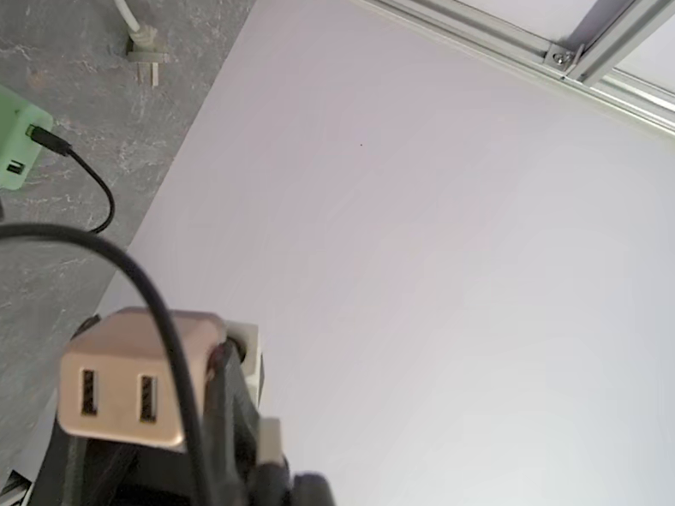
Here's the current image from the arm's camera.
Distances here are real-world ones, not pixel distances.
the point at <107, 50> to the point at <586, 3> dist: 50.7 centimeters
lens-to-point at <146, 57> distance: 44.5 centimeters
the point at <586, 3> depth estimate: 64.4 centimeters
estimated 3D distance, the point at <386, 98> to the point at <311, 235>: 19.2 centimeters
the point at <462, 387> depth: 73.6 centimeters
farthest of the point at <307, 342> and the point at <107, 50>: The point at <307, 342>
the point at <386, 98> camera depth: 74.5 centimeters
